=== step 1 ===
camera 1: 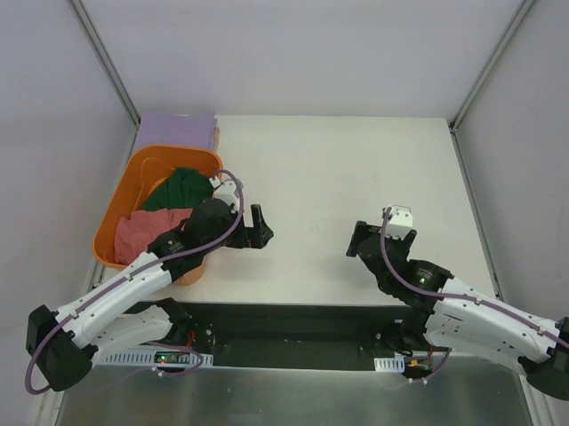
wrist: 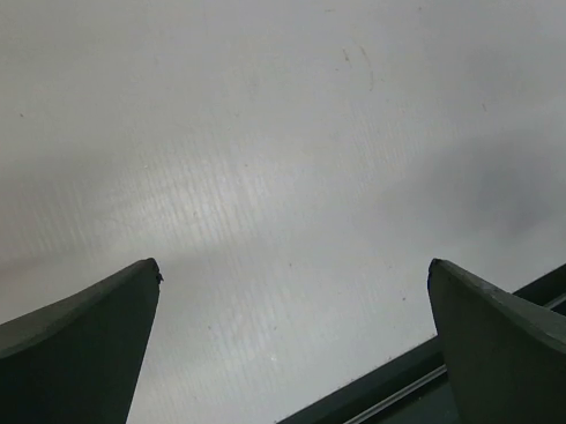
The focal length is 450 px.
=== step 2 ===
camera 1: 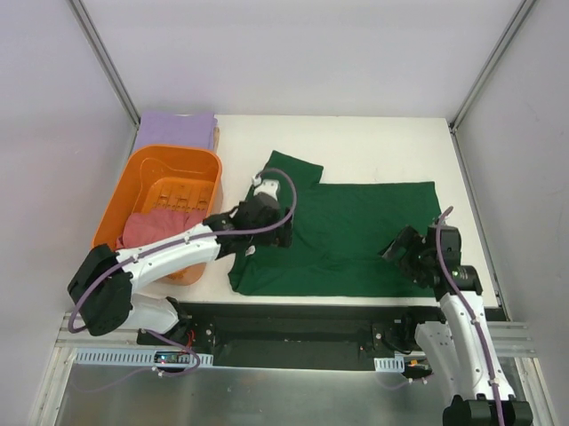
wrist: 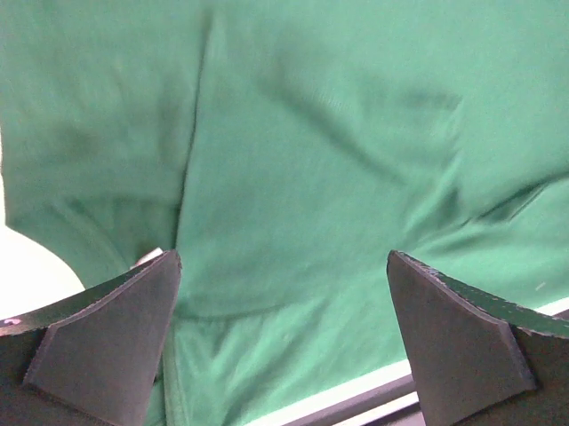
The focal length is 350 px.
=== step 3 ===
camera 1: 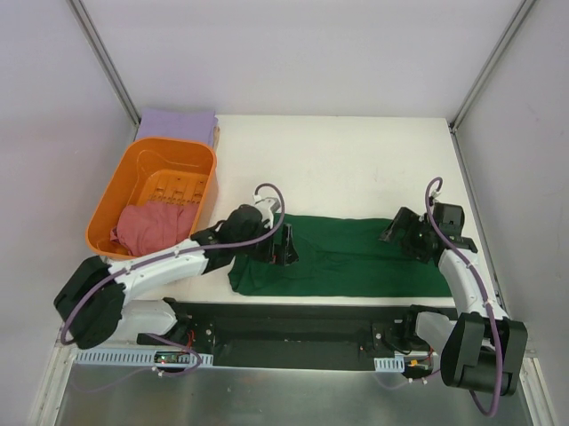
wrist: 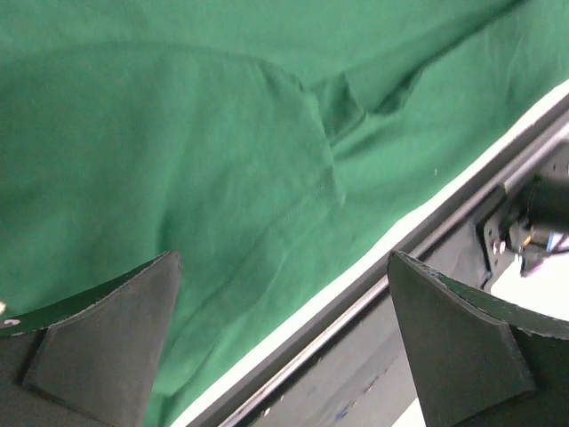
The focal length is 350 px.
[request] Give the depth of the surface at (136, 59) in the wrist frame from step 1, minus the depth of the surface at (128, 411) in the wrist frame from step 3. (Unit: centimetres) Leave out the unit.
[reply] 17.2
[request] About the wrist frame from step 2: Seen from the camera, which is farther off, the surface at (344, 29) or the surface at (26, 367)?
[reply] surface at (344, 29)
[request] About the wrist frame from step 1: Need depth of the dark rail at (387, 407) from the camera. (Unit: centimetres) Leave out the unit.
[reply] 34.8
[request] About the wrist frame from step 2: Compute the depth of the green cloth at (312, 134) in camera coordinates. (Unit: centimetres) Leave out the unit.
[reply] 22.6
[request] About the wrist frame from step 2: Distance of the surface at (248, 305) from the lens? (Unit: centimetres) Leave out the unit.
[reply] 23.9
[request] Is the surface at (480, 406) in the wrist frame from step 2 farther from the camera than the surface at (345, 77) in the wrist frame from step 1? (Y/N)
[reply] N
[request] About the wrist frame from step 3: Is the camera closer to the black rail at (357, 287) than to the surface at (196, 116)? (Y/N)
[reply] N
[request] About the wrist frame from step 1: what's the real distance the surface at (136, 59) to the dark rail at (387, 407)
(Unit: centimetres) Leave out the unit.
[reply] 30.3
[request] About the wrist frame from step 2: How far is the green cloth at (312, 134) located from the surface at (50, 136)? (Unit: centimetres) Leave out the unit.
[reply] 15.6
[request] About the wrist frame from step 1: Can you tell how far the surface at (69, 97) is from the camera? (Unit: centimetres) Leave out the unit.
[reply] 26.3
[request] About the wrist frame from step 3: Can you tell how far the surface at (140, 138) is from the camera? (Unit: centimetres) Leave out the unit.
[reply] 17.7
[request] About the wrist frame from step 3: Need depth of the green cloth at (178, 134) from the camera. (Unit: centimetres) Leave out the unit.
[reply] 18.6
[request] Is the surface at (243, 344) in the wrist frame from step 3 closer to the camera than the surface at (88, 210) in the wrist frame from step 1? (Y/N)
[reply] Y
